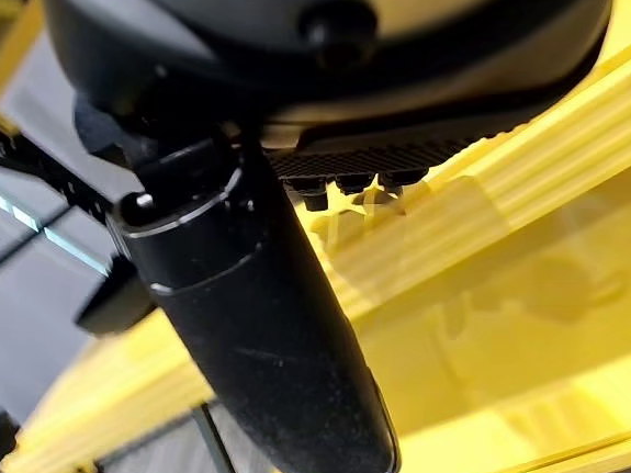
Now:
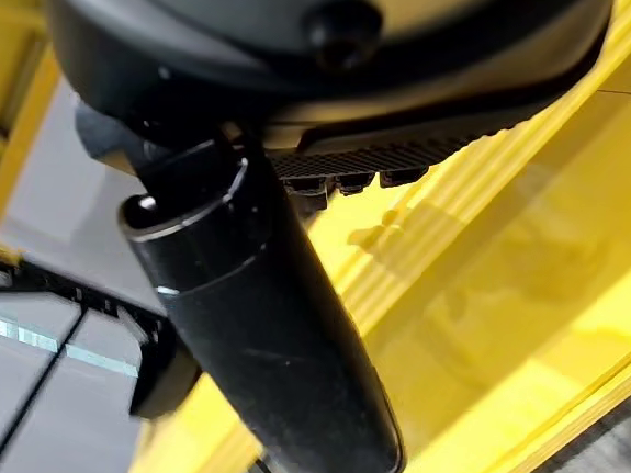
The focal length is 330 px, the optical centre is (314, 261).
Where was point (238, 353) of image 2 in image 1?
on the gripper
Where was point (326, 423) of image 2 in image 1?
on the gripper
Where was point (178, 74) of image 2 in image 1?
on the gripper
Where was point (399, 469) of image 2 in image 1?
on the gripper
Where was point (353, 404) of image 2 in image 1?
on the gripper
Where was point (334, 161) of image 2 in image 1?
on the gripper
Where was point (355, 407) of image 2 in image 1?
on the gripper
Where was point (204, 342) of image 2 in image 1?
on the gripper
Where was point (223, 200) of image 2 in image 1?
on the gripper
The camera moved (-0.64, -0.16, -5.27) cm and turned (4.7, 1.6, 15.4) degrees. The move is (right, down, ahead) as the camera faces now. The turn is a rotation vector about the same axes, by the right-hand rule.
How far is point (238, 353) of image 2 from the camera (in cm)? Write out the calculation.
In image 1: it moves with the camera, so can't triangulate
Depth ≈ 6.4 cm
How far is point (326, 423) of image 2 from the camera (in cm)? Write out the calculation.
In image 1: it moves with the camera, so can't triangulate
Depth ≈ 7.4 cm
